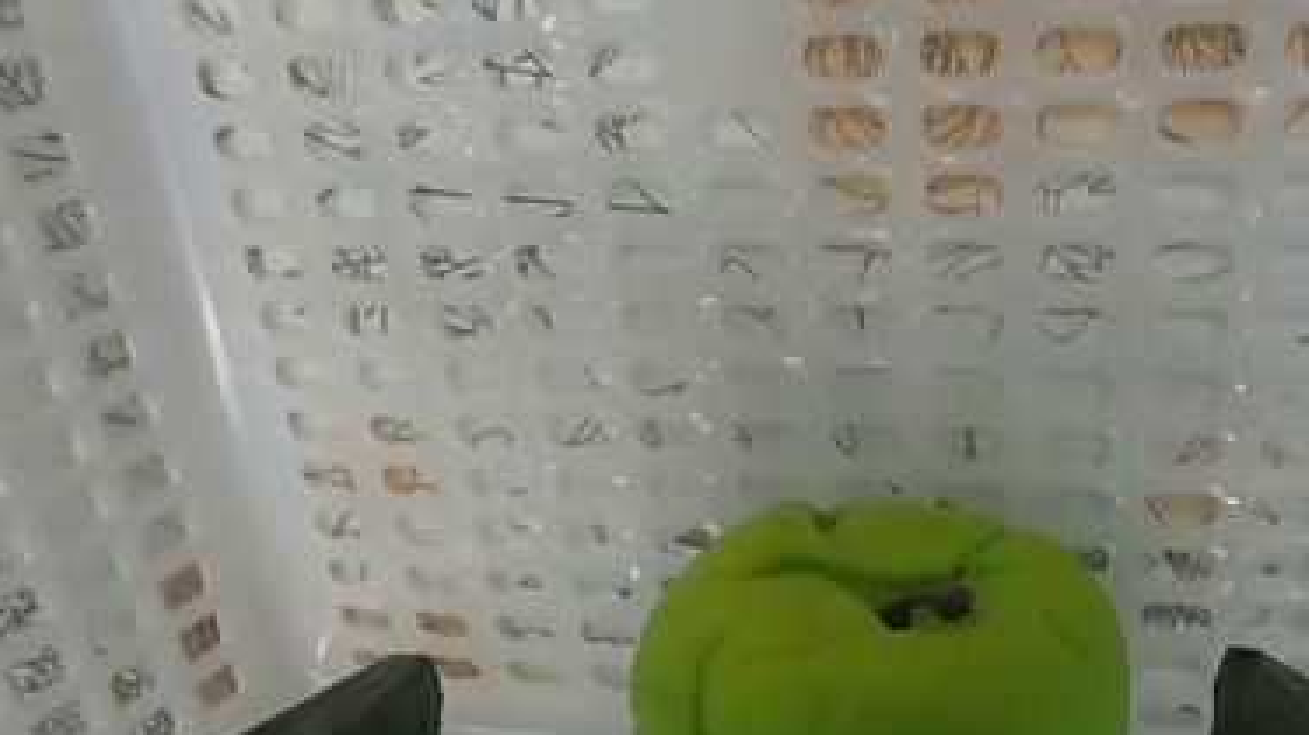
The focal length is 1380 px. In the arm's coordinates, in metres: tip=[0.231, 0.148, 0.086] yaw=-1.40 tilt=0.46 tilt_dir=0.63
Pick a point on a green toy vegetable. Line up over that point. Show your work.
Green toy vegetable: at (880, 687)
Spot straight below the gripper: (879, 559)
Offset right in the picture: about 0.004 m
Offset up in the picture: about -0.008 m
Picture right, in the arm's axes = (cos(yaw), sin(yaw)) = (cos(-1.40), sin(-1.40)) = (0.170, -0.985)
Picture up, in the arm's axes = (-sin(yaw), cos(yaw)) = (0.985, 0.170)
Move = offset right * picture right + offset up * picture up = 0.004 * (0.170, -0.985) + (-0.008) * (0.985, 0.170) = (-0.007, -0.005) m
New position = tip + move = (0.231, 0.148) + (-0.007, -0.005) = (0.224, 0.143) m
Length of the move = sqrt((-0.007)^2 + (-0.005)^2) = 0.009 m
Lined up before the move (within 0.02 m)? 0.009 < 0.02, so yes
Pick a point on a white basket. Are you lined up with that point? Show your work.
White basket: at (365, 145)
Spot straight below the gripper: (879, 559)
Offset right in the picture: about -0.086 m
Offset up in the picture: about 0.041 m
Picture right, in the arm's axes = (cos(yaw), sin(yaw)) = (cos(-1.40), sin(-1.40)) = (0.170, -0.985)
Picture up, in the arm's axes = (-sin(yaw), cos(yaw)) = (0.985, 0.170)
Move = offset right * picture right + offset up * picture up = -0.086 * (0.170, -0.985) + 0.041 * (0.985, 0.170) = (0.026, 0.092) m
New position = tip + move = (0.231, 0.148) + (0.026, 0.092) = (0.257, 0.240) m
Length of the move = sqrt(0.026^2 + 0.092^2) = 0.096 m
Lined up (within 0.02 m)? 0.096 >= 0.02, so no
